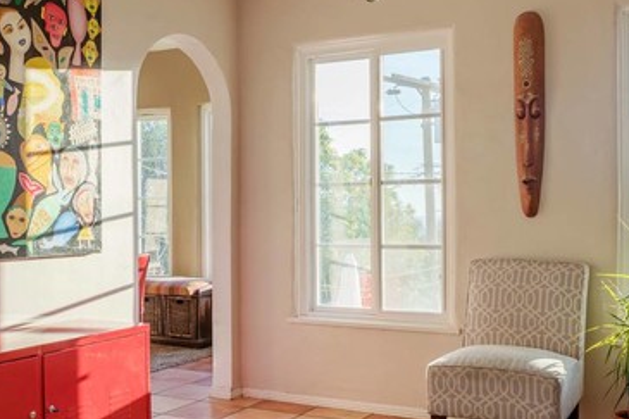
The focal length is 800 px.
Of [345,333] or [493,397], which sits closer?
[493,397]

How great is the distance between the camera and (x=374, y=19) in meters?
4.71

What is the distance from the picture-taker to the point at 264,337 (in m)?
5.08

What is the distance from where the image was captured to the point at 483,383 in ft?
11.6

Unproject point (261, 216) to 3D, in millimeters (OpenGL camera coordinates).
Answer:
(-341, -44, -5076)

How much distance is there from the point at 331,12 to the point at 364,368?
2144mm

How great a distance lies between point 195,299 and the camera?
22.5 feet

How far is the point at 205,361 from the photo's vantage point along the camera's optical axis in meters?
6.35

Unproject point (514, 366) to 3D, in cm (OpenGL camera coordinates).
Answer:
(87, -69, -350)

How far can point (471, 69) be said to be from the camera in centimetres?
443

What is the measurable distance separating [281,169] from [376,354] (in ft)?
4.19

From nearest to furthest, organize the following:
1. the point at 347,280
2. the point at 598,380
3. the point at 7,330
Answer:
the point at 7,330 < the point at 598,380 < the point at 347,280

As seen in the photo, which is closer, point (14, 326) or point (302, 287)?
point (14, 326)

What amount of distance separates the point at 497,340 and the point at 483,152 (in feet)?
3.37

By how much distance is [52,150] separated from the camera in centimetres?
368

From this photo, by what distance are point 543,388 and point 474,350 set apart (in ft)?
1.40

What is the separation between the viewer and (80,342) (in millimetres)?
3277

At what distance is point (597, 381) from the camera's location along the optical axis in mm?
4141

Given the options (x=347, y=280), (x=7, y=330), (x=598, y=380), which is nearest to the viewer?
(x=7, y=330)

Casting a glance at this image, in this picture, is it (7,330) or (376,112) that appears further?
(376,112)

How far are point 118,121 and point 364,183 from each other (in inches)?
59.9

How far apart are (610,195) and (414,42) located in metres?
1.40

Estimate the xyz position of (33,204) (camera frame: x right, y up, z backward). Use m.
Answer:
(-1.27, 0.02, -3.58)
